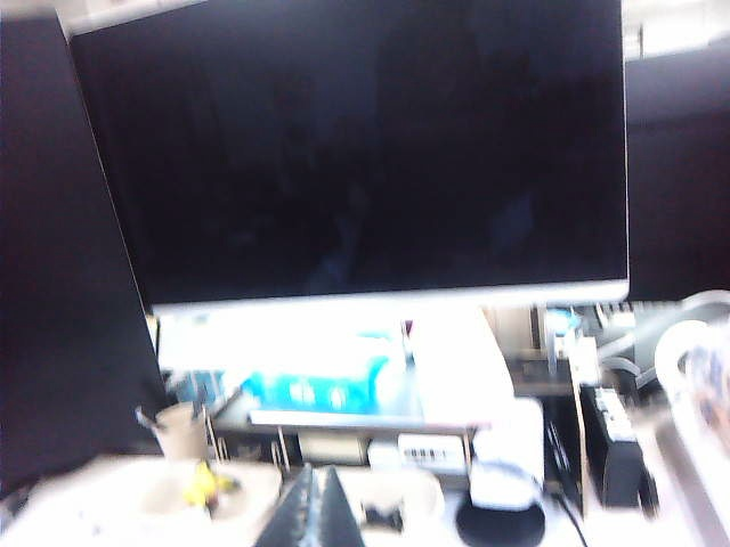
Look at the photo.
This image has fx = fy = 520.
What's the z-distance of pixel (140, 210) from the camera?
Depth: 70.5 centimetres.
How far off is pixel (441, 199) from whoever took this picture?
About 59.1 centimetres.
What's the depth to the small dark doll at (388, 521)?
Around 62.4 centimetres.
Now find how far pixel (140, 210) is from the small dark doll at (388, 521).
About 51.3 centimetres, straight-line.
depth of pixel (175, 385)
Roughly 83.2 centimetres.
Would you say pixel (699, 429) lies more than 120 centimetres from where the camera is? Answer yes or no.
no
